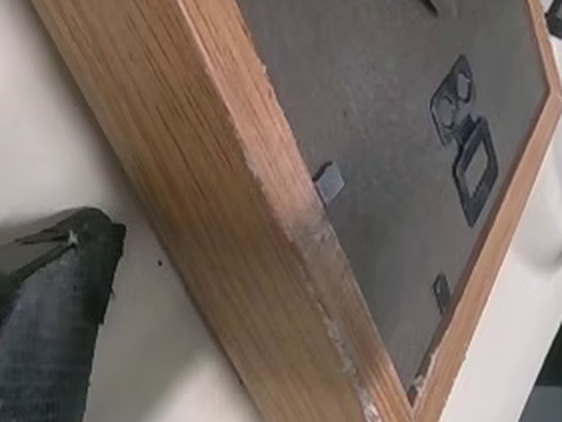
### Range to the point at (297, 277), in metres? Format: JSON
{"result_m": 0.10}

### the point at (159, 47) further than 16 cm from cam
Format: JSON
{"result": false}

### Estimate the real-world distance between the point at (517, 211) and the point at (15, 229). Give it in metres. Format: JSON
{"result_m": 0.12}

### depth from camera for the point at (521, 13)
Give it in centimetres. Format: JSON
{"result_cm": 18}

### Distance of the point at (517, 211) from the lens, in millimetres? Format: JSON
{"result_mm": 183}

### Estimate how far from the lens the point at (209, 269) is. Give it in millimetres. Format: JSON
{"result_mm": 111}

